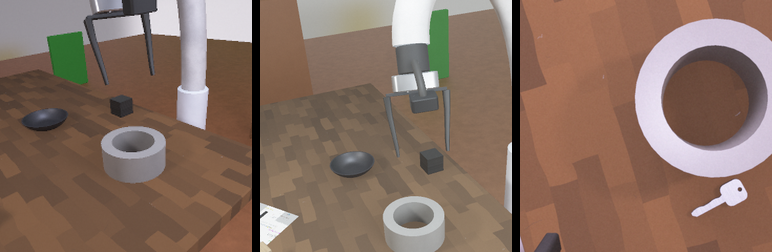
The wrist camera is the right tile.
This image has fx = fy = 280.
What's the camera depth reading for the key?
A: 12.6 cm B: 6.5 cm C: 3.4 cm D: 24.4 cm
D
Alignment to the roll of tape, two components please: lateral and vertical.
A: 6.8 cm left / 4.2 cm down B: 6.8 cm left / 4.2 cm up C: 6.8 cm right / 4.2 cm down D: 6.8 cm right / 4.2 cm up
D
How far does the key sit to either side of the jaws?
A: 5.3 cm right B: 5.3 cm left
A
6 cm forward along the gripper axis — would that still leave it short of the roll of tape?
A: Yes B: No
A
